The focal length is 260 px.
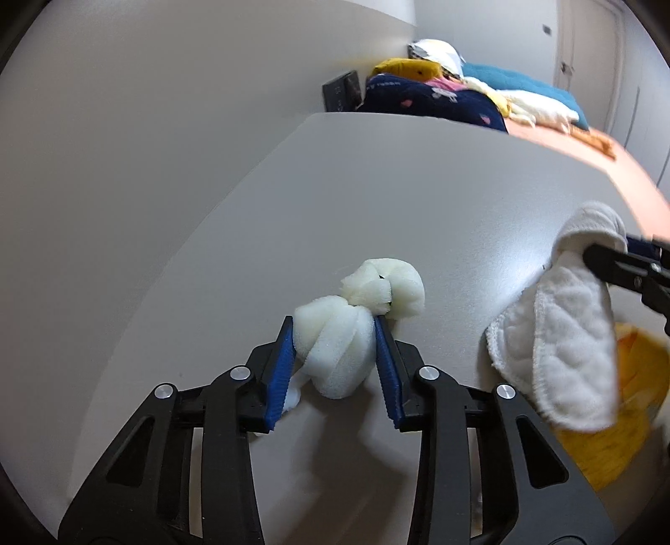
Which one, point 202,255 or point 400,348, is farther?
point 202,255

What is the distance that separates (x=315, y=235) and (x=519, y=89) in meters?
1.855

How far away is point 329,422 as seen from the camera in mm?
107

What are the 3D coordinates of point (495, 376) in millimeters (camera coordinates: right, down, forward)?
(83, 57, 107)

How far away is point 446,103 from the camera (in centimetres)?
36.3

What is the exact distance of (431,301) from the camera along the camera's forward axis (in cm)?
14.0

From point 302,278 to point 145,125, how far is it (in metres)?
0.165

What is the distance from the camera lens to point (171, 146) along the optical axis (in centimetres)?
16.0

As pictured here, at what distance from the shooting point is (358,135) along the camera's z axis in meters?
0.284

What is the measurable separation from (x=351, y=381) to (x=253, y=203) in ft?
0.580

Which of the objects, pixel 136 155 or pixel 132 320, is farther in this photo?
pixel 132 320

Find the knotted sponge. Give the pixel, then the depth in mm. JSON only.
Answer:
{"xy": [335, 348], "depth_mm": 104}

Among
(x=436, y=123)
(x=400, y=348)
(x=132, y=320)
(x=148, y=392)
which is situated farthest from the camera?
(x=436, y=123)

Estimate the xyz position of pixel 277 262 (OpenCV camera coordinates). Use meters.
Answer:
(-0.040, -0.004, 0.173)

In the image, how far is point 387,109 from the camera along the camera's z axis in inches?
16.15

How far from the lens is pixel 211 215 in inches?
8.66

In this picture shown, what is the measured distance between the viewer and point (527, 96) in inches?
37.88

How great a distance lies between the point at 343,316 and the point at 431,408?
5.7 cm
